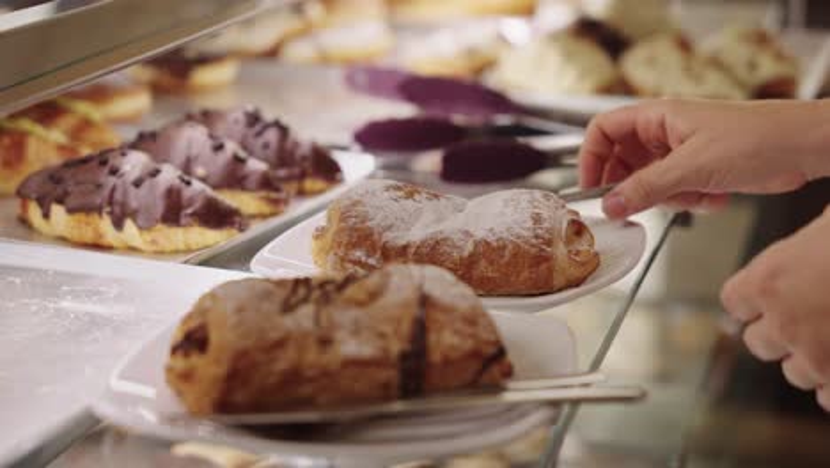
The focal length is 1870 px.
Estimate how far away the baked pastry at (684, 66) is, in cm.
134.5
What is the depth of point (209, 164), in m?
1.000
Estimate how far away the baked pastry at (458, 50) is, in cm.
145.3
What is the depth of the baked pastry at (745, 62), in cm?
138.2
